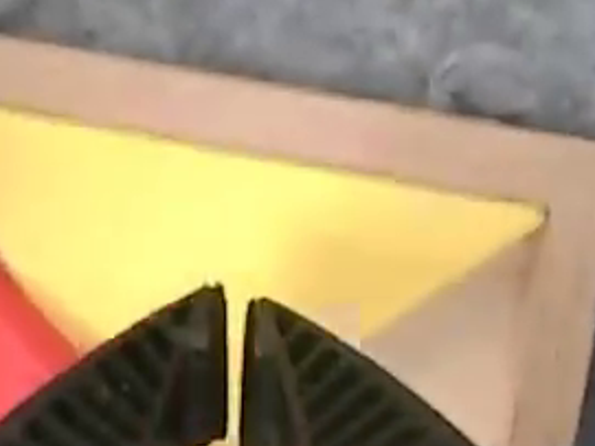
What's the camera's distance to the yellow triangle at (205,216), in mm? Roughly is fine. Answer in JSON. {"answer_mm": 145}
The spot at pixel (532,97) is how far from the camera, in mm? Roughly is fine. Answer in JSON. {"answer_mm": 149}
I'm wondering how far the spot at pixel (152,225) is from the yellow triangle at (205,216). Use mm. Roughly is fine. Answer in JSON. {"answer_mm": 8}
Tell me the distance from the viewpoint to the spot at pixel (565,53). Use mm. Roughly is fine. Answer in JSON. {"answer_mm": 149}
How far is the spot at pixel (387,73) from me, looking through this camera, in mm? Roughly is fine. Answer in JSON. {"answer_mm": 150}
